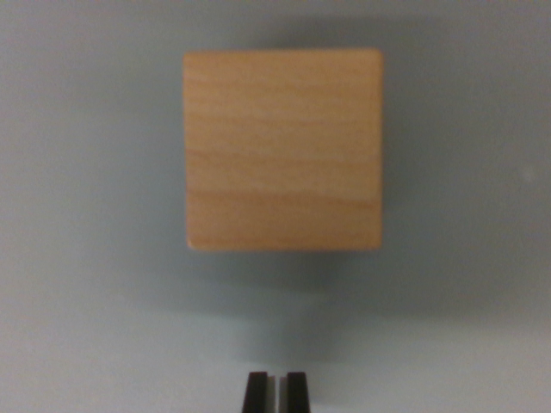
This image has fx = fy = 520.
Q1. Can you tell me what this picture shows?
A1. A square, light-brown wooden block sits on a plain grey surface, with two dark gripper tips at the bottom edge of the view.

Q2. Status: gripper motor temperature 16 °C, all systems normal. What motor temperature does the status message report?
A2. The gripper motor temperature is reported as 16 °C.

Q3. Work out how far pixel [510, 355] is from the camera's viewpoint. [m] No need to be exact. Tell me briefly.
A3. Estimated at 0.16 metres.

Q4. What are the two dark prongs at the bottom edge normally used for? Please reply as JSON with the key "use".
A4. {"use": "gripping and picking up objects"}

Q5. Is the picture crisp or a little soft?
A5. It looks a little soft and slightly blurry.

